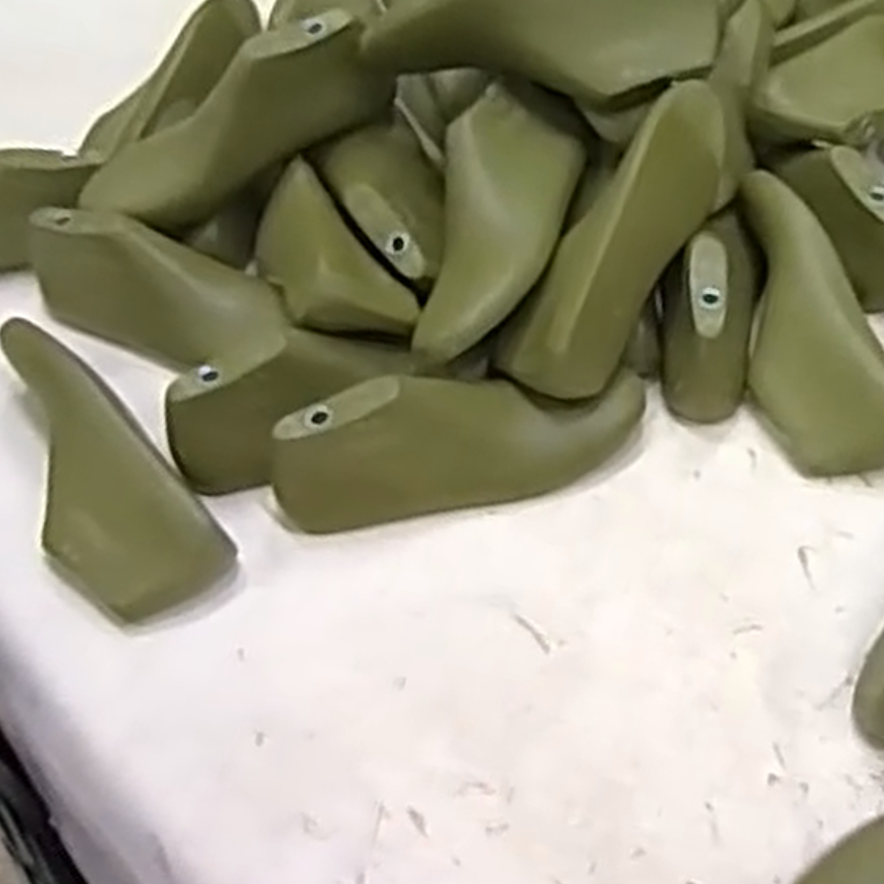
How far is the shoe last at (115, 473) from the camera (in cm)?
76.4
